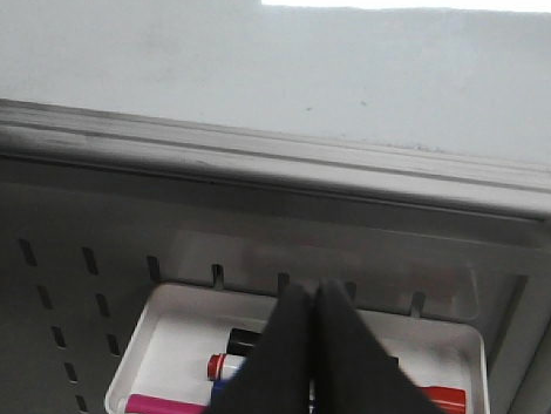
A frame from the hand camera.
If I'm looking through this camera, how far away is pixel (229,51) in cm? No need to be exact.
Answer:
23 cm.
Looking at this photo, what's the depth of pixel (366,147) in cm? No need to be exact.
Answer:
22 cm.
In this picture, how far from the camera is pixel (468,17) in cm? No need to be exact.
Answer:
22 cm.
So how far away from us is pixel (419,252) in this picture in cm? No need to be exact.
Answer:
30 cm.
